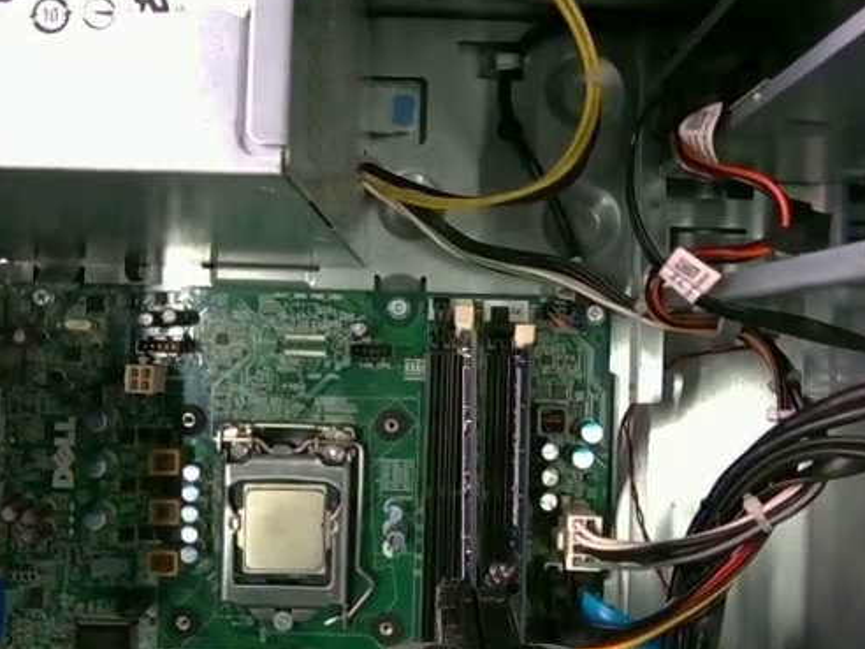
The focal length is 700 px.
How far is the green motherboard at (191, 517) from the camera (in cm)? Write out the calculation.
Actual span ~ 15.1 cm
Edge pixels: (0, 515), (424, 520)
Span in the image = sqrt((424 - 0)**2 + (520 - 515)**2) = 424 px
Distance from the camera = focal length * actual span / span in the image = 700 * 15.1 / 424 = 24.9 cm
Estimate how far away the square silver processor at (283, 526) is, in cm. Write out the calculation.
Actual span ~ 3.3 cm
Edge pixels: (283, 486), (283, 576)
Span in the image = 576 - 486 = 90 px
Distance from the camera = focal length * actual span / span in the image = 700 * 3.3 / 90 = 25.7 cm
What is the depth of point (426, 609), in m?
0.252
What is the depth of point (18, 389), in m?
0.258
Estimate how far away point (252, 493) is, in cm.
25.1
